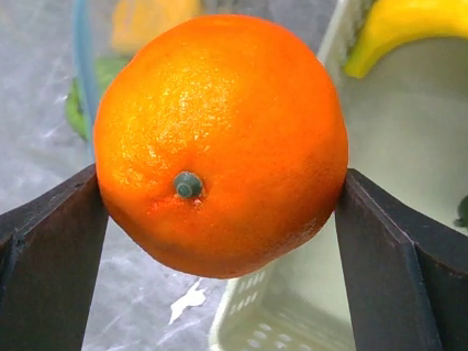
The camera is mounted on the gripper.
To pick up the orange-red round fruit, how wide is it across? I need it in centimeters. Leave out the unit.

6.8

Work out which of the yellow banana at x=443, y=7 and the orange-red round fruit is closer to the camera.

orange-red round fruit

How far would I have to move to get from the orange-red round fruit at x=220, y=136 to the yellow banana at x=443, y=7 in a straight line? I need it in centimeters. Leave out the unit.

22.6

